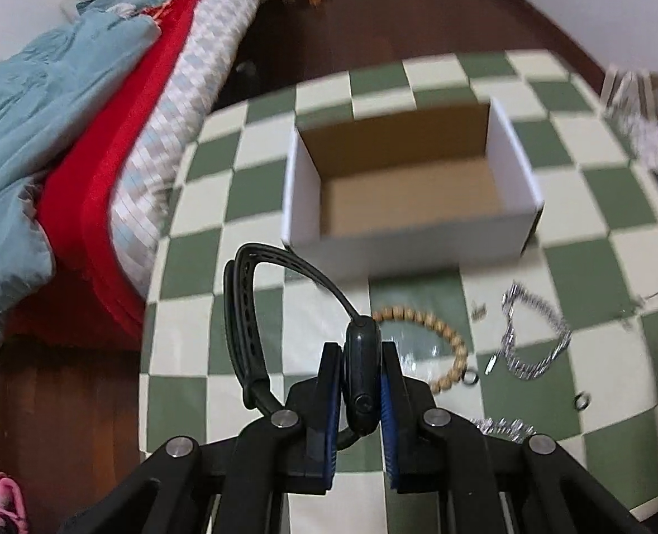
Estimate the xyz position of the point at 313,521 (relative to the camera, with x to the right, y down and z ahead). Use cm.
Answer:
(-1.6, 19.0, 20.4)

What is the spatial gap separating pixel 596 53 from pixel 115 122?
56.44 inches

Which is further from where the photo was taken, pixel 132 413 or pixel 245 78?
pixel 245 78

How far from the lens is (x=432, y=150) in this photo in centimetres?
30.5

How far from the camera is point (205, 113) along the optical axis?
553 mm

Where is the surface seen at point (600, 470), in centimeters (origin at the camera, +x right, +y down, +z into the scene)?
(19.4, 15.2, 15.7)

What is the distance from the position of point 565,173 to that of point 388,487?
318 millimetres

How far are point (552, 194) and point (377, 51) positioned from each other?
1.222 meters

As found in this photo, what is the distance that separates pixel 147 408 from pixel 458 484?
32.3 centimetres

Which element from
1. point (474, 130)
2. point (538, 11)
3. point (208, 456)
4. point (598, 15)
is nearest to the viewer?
point (208, 456)

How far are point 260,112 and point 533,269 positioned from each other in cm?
38.4

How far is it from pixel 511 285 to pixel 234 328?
0.211 m

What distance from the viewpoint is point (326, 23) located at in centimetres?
142.8

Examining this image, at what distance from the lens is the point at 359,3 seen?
4.852ft

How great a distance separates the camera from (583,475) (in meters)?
0.046

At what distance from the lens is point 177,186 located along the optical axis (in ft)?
1.342

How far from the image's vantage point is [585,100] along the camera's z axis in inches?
11.68

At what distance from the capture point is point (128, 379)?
82.1cm

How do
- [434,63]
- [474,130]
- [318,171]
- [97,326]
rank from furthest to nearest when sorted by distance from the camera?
[97,326] → [434,63] → [318,171] → [474,130]

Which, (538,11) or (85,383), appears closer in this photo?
(85,383)

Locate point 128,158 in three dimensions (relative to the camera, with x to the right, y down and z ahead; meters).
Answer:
(-0.306, -0.161, 0.436)

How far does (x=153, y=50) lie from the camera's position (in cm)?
62.9

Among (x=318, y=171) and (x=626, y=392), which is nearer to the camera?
(x=626, y=392)
